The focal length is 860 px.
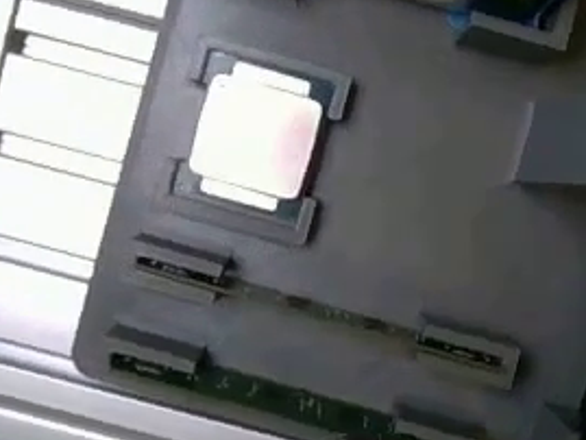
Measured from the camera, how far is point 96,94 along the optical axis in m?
0.333

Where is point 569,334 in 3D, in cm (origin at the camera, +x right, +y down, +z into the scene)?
(10.4, 4.3, 32.1)

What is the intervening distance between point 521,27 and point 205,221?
0.133 m

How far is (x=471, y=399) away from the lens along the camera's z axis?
32.4 centimetres

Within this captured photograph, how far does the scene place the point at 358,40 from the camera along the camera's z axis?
32.0 centimetres

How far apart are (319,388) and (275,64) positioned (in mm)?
123

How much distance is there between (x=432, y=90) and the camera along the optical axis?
32.0cm

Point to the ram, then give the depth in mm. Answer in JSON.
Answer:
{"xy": [271, 390], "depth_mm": 326}

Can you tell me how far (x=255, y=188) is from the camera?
0.311 metres

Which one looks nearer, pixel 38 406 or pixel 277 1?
pixel 277 1

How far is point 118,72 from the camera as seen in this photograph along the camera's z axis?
13.17 inches

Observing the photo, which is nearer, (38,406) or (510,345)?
(510,345)

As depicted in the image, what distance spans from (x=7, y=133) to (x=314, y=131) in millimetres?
123

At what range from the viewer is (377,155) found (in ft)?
1.056

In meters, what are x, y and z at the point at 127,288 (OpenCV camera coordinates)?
(-0.063, 0.026, 0.328)

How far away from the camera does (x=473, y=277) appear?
322mm

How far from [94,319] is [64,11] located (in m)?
0.119
